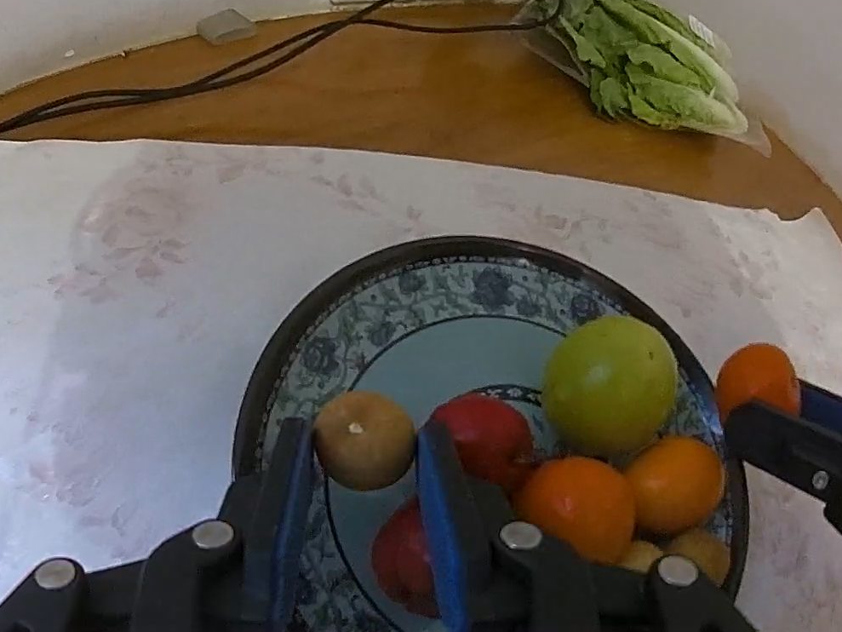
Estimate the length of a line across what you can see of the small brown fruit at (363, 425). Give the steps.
True size ≈ 2.4 cm
Edges: (359, 390), (372, 489)
Size in the image = √((372 − 359)² + (489 − 390)²) = 100 px
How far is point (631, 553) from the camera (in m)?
0.121
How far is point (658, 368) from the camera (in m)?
0.137
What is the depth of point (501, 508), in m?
0.087
